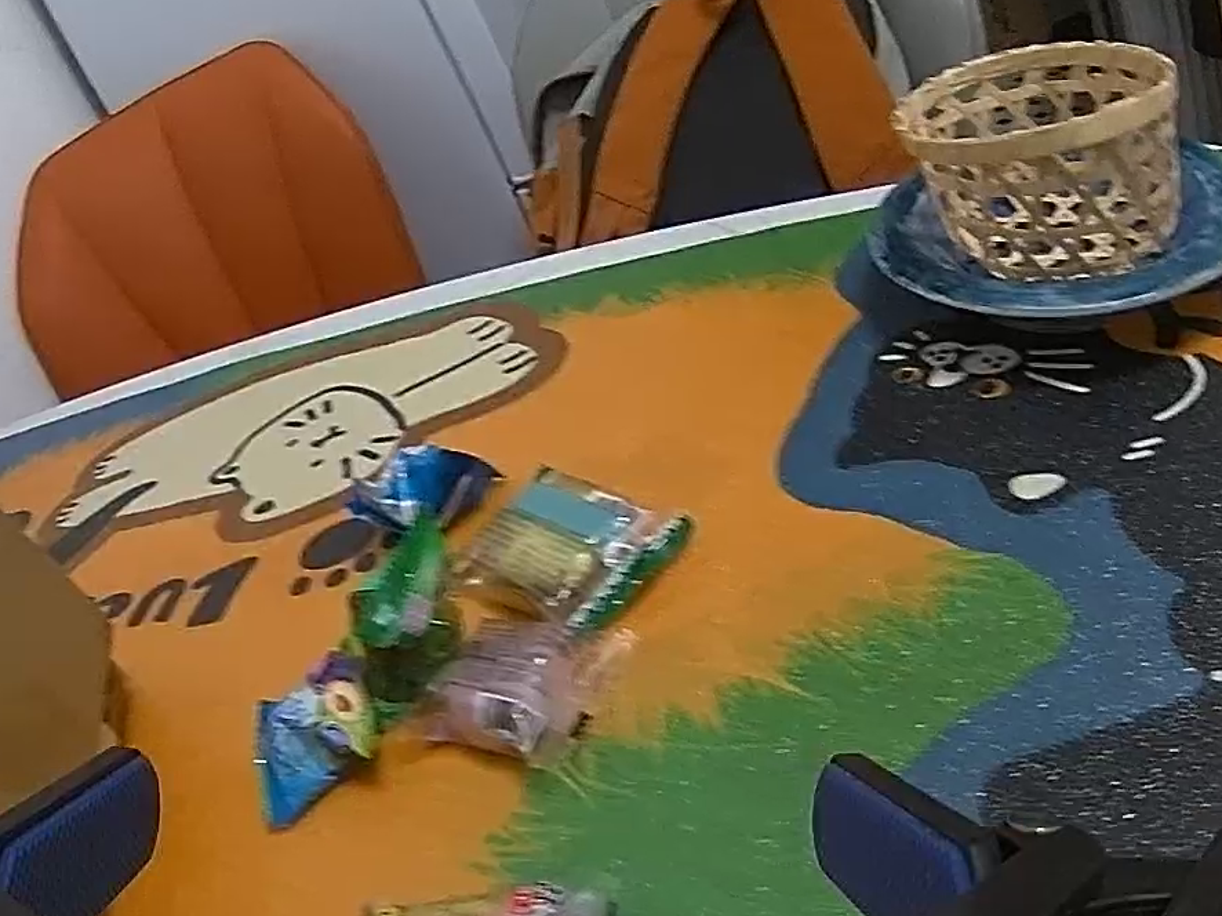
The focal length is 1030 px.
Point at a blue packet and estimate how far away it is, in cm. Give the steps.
Position in the image: (453, 476)
Endpoints: (383, 525), (466, 454)
Size in pixels = √((466 − 383)² + (525 − 454)²) = 109 px
True size ≈ 4.2 cm
Distance = focal length × true size ÷ size in pixels = 1030 × 4.2 ÷ 109 = 39.7 cm
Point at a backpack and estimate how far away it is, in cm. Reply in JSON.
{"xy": [737, 95], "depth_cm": 73.4}
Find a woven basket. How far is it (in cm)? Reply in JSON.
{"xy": [1051, 145], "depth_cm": 27.8}
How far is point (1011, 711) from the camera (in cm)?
23.3
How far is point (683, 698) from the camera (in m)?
0.29
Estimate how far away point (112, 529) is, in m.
0.55
